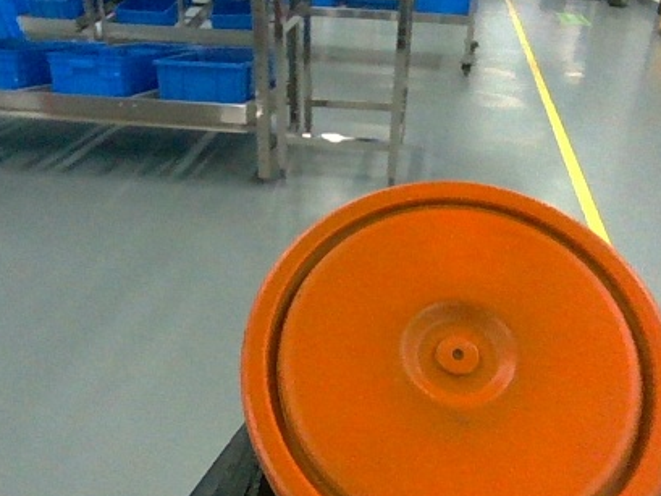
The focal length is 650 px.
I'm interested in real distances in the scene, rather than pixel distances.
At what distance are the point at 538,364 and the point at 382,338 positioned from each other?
0.016 meters

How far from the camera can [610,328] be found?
6.7cm

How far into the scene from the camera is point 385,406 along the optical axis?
2.51 inches

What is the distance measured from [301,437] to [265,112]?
250.8 cm

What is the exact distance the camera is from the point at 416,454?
62mm

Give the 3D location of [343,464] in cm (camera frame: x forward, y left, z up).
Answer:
(6.1, -0.1, -2.1)

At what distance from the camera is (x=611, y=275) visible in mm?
70

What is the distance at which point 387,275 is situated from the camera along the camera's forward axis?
0.224ft

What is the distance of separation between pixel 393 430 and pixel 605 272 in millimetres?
29

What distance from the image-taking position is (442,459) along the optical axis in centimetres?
6.2

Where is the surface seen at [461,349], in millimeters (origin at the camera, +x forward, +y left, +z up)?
(65, -13, -10)

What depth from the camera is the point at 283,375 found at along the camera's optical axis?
6.6cm

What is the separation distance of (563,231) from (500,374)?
0.059 feet

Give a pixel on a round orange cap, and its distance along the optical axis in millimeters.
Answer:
(458,361), 65 millimeters

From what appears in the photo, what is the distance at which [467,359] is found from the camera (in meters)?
0.065
